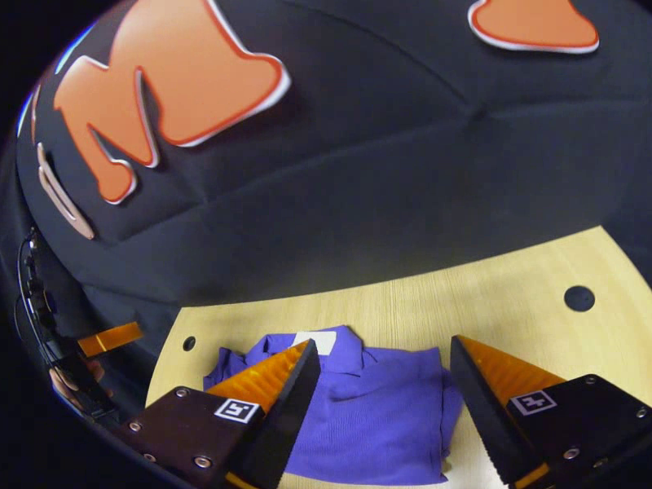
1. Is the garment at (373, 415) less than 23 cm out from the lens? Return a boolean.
false
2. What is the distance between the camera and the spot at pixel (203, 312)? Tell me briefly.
About 71.2 cm from the camera.
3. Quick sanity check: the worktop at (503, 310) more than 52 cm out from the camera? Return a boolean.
false
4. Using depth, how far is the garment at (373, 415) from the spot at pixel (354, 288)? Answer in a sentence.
That's roughly 30.2 cm.
